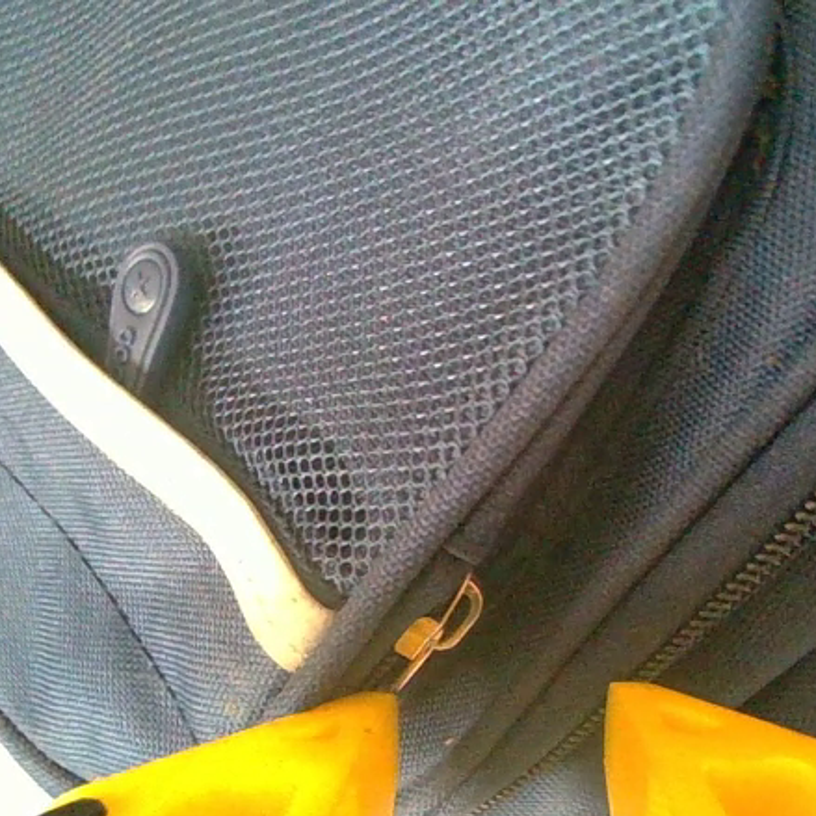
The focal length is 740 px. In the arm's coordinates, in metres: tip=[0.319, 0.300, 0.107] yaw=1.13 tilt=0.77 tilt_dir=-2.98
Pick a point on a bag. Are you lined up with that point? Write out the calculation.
Bag: pixel (716, 428)
Going straight down, the gripper lands at: (518, 716)
Offset right in the image ≈ 0.029 m
Offset up in the image ≈ 0.036 m
Image right, in the arm's axes = (cos(yaw), sin(yaw)) = (cos(1.13), sin(1.13)) = (0.427, 0.904)
Image up, in the arm's axes = (-sin(yaw), cos(yaw)) = (-0.904, 0.427)
Move = offset right × image right + offset up × image up = 0.029 × (0.427, 0.904) + 0.036 × (-0.904, 0.427) = (-0.020, 0.042) m
New position = tip + move = (0.319, 0.300) + (-0.020, 0.042) = (0.299, 0.342) m
Length of the move = √((-0.020)² + 0.042²) = 0.047 m
Lined up (within 0.02 m)? 0.047 ≥ 0.02, so no
